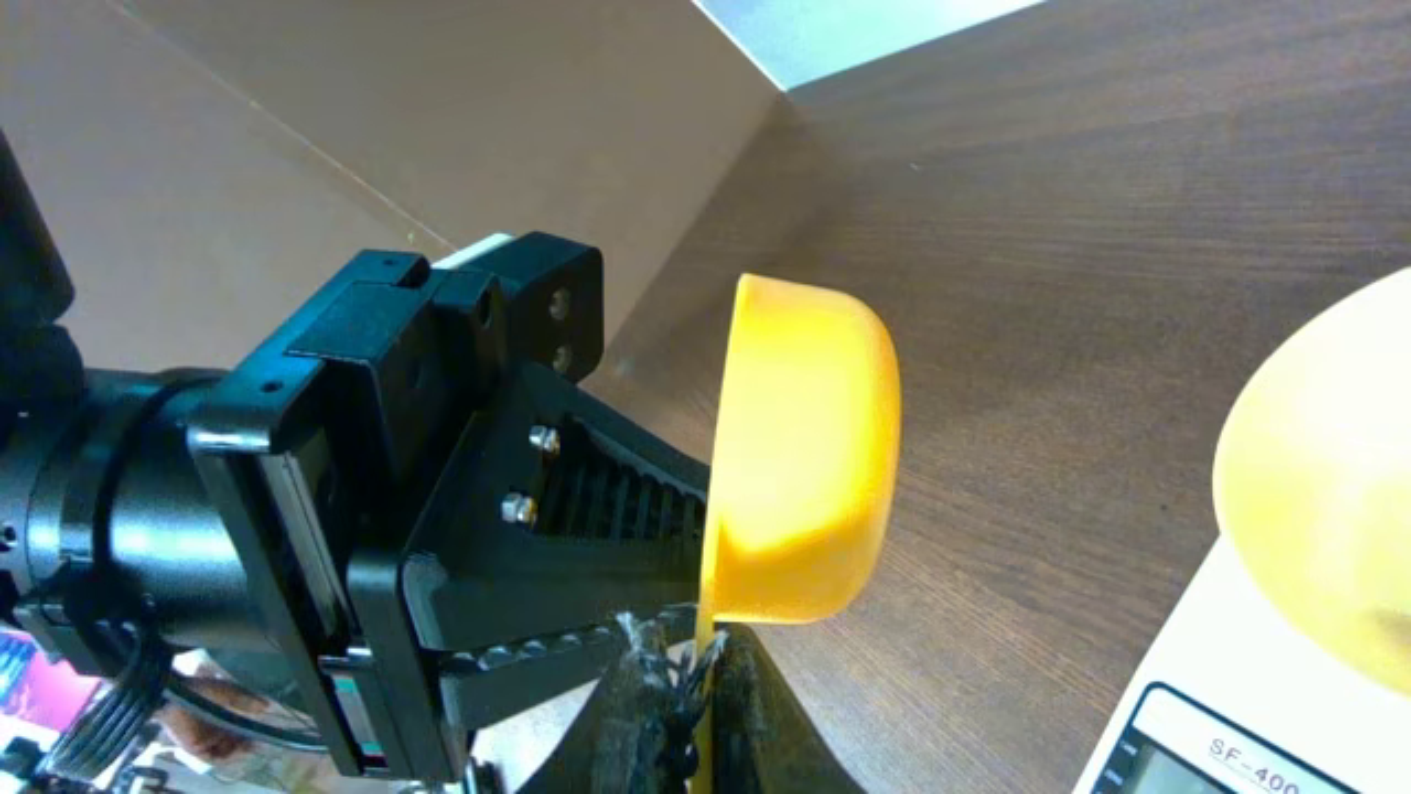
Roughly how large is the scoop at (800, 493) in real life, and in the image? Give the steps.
Physical size ≈ 4.8 cm
Opposite edges: (783, 623), (827, 290)
Apparent size = √((827 - 783)² + (623 - 290)²) = 336 px
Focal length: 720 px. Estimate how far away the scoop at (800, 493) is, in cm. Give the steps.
Depth = focal length × physical size / apparent size = 720 × 4.8 / 336 = 10.3 cm
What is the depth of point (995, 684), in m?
0.294
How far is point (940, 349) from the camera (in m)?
0.431
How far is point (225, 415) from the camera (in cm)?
10.2
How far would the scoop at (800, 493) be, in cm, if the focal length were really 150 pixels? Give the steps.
Depth = focal length × physical size / apparent size = 150 × 4.8 / 336 = 2.1 cm
